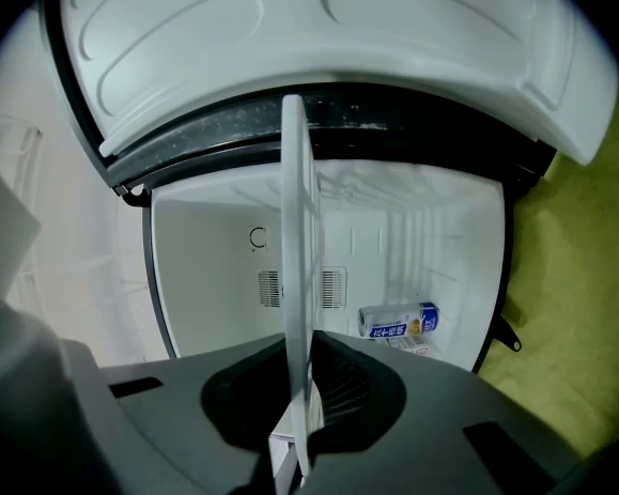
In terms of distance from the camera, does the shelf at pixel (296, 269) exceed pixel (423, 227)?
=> no
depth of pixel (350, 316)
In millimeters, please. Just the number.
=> 351
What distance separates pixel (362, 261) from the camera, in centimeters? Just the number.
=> 33.7
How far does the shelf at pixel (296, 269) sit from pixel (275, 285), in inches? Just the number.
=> 11.9
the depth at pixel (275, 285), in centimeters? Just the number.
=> 35.8
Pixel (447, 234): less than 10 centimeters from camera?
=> no
